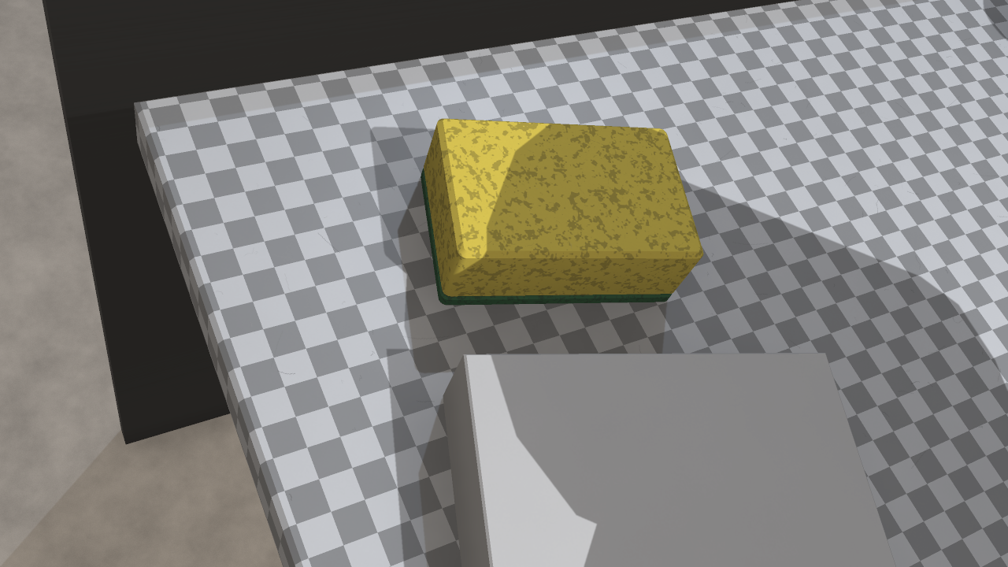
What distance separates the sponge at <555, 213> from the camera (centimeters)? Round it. Around 37 cm
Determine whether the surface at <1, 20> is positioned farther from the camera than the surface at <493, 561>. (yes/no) Yes
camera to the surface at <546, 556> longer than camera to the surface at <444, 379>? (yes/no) No
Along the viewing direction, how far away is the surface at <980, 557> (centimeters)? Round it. Around 38 cm
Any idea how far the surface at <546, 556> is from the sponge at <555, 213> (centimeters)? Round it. Around 13 cm
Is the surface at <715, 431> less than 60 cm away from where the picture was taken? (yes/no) Yes
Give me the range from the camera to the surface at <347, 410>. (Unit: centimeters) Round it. Around 35 cm
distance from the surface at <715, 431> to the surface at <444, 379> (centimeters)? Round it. Around 10 cm
